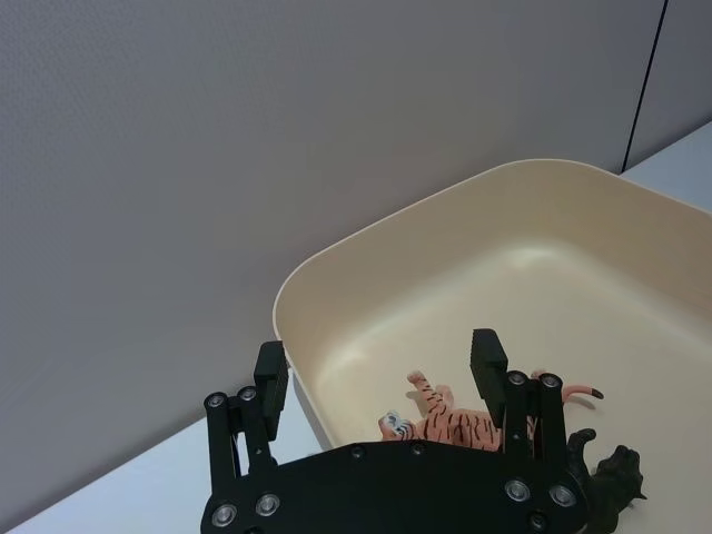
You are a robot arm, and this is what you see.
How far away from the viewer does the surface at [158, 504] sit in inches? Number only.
9.3
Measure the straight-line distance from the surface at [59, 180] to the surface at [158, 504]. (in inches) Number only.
6.9
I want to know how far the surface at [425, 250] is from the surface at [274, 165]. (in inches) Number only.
5.0
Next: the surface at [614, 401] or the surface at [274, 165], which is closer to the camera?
surface at [274, 165]
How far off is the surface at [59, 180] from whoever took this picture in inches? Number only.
6.7
